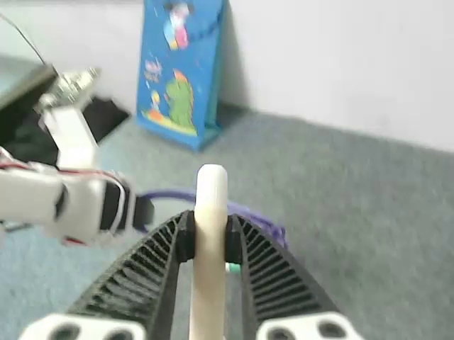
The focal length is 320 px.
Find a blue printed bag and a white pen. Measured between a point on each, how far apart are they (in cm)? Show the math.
Blue printed bag: at (184, 71), depth ≈ 61.9 cm
White pen: at (211, 191), depth ≈ 12.9 cm
Gap in the image plane ≈ 21.8 cm
Depth gap = 61.9 − 12.9 = 49.0 cm
Distance = √(gap in the image plane² + depth gap²) = √(21.8² + 49.0²) = 53.6 cm
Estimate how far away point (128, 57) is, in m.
0.795
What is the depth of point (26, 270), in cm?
54.5
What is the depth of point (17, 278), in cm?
53.8
